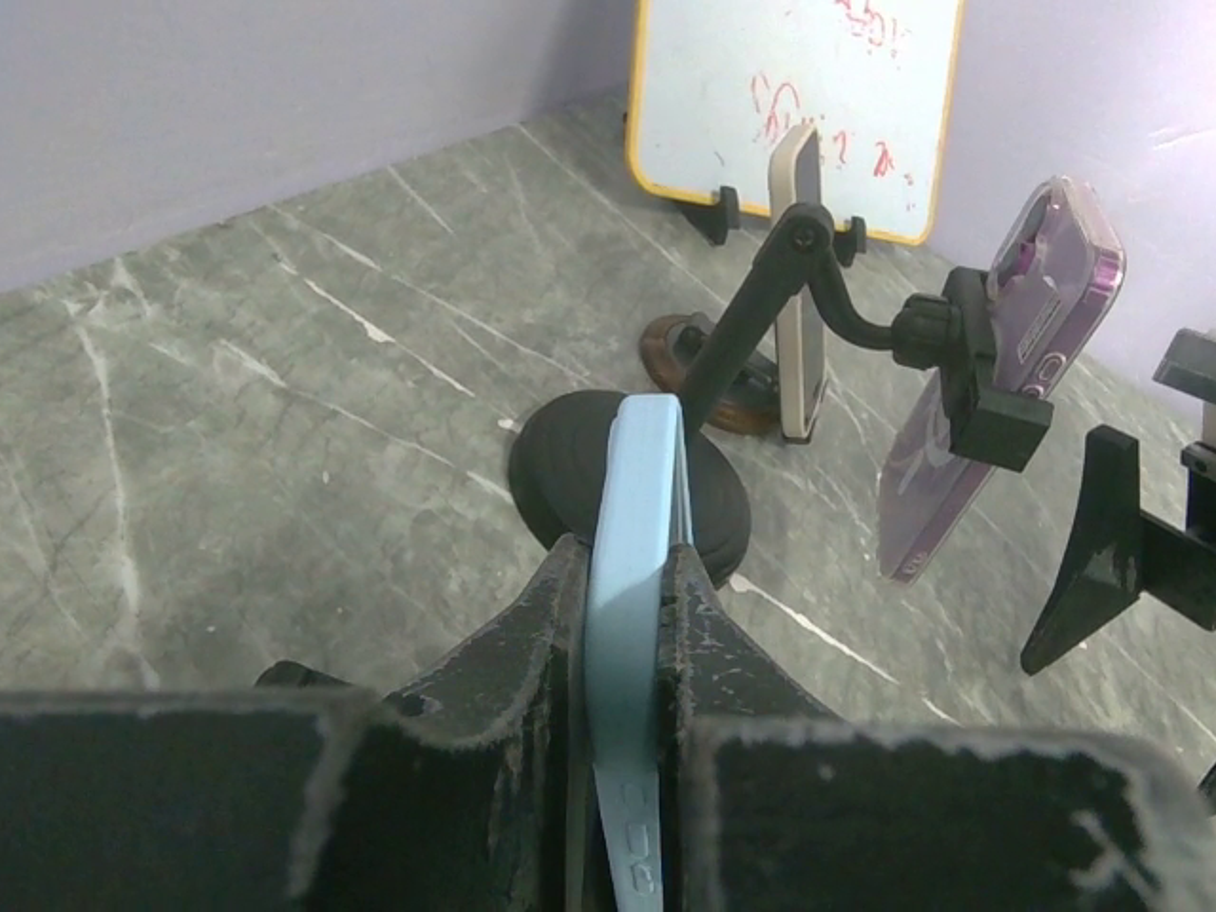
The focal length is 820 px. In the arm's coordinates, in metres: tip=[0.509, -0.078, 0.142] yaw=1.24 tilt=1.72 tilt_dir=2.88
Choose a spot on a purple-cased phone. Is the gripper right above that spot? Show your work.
Purple-cased phone: pixel (1057, 268)
Where the gripper would land: (633, 556)
Error right in the picture ≈ 0.116 m
Error up in the picture ≈ 0.125 m
Picture right, in the arm's axes = (cos(yaw), sin(yaw)) = (cos(1.24), sin(1.24)) = (0.325, 0.946)
Picture up, in the arm's axes = (-sin(yaw), cos(yaw)) = (-0.946, 0.325)
Move = error right * picture right + error up * picture up = 0.116 * (0.325, 0.946) + 0.125 * (-0.946, 0.325) = (-0.081, 0.150) m
Goal = tip + move = (0.509, -0.078) + (-0.081, 0.150) = (0.428, 0.072) m
Length of the move = sqrt((-0.081)^2 + 0.150^2) = 0.170 m
Lined up (within 0.02 m)? 0.170 >= 0.02, so no
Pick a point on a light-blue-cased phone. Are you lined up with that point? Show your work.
Light-blue-cased phone: pixel (639, 475)
Where the gripper would land: (633, 556)
Error right in the picture ≈ -0.004 m
Error up in the picture ≈ 0.008 m
Picture right, in the arm's axes = (cos(yaw), sin(yaw)) = (cos(1.24), sin(1.24)) = (0.325, 0.946)
Picture up, in the arm's axes = (-sin(yaw), cos(yaw)) = (-0.946, 0.325)
Move = error right * picture right + error up * picture up = -0.004 * (0.325, 0.946) + 0.008 * (-0.946, 0.325) = (-0.009, -0.001) m
Goal = tip + move = (0.509, -0.078) + (-0.009, -0.001) = (0.500, -0.079) m
Length of the move = sqrt((-0.009)^2 + (-0.001)^2) = 0.009 m
Lined up (within 0.02 m)? 0.009 < 0.02, so yes
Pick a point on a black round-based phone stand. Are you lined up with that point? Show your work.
Black round-based phone stand: pixel (741, 327)
Where the gripper would land: (633, 556)
Error right in the picture ≈ 0.051 m
Error up in the picture ≈ 0.160 m
Picture right, in the arm's axes = (cos(yaw), sin(yaw)) = (cos(1.24), sin(1.24)) = (0.325, 0.946)
Picture up, in the arm's axes = (-sin(yaw), cos(yaw)) = (-0.946, 0.325)
Move = error right * picture right + error up * picture up = 0.051 * (0.325, 0.946) + 0.160 * (-0.946, 0.325) = (-0.135, 0.100) m
Goal = tip + move = (0.509, -0.078) + (-0.135, 0.100) = (0.374, 0.022) m
Length of the move = sqrt((-0.135)^2 + 0.100^2) = 0.168 m
Lined up (within 0.02 m)? 0.168 >= 0.02, so no
